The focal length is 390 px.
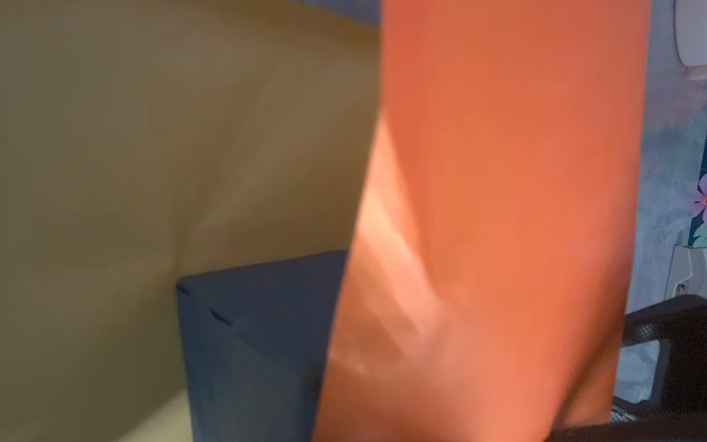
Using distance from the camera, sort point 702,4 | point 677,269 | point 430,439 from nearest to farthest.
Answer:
1. point 430,439
2. point 702,4
3. point 677,269

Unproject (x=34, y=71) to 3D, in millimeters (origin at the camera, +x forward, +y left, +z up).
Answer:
(88, 68, 29)

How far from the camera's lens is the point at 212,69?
11.1cm

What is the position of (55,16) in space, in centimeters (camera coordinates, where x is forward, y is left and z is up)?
(9.0, 6.4, 4.0)

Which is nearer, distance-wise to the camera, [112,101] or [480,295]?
[480,295]

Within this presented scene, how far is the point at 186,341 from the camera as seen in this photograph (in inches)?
4.24

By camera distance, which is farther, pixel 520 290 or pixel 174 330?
pixel 174 330

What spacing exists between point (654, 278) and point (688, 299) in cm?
34.1

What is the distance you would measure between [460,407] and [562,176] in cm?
5.0

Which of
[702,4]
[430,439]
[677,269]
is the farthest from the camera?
[677,269]

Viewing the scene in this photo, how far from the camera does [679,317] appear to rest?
0.489 ft

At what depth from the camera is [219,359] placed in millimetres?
88

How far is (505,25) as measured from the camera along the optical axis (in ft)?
0.229

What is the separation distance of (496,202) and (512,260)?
13 millimetres

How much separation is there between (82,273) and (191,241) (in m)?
0.026

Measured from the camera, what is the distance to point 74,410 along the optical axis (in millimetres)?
97

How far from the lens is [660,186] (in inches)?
15.27

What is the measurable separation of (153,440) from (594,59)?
0.145 meters

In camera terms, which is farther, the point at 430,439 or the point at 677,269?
the point at 677,269

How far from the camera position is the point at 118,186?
10.0cm

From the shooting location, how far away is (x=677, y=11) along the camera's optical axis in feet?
1.129

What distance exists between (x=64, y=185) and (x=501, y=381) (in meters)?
0.108

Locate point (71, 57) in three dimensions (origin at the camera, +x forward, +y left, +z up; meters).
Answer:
(0.092, 0.062, 0.033)
